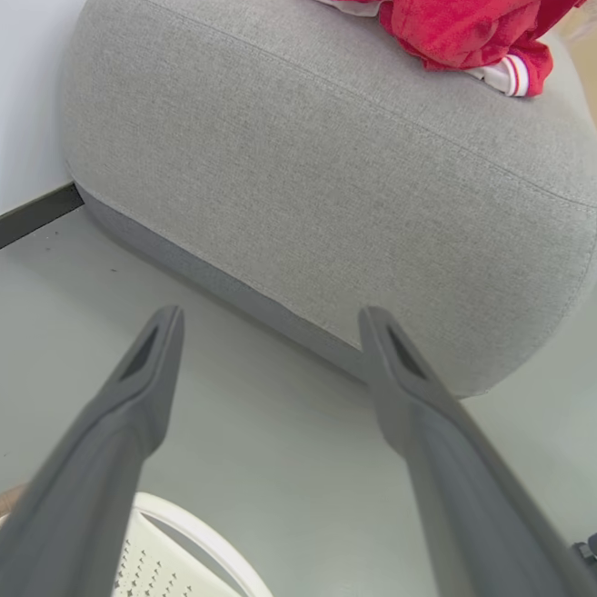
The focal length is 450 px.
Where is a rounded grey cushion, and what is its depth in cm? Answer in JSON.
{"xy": [339, 173], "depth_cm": 35.8}
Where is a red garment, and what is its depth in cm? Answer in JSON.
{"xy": [472, 0], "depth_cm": 31.0}
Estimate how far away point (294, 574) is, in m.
0.38
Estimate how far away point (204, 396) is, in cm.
47.9
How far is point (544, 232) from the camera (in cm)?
32.8
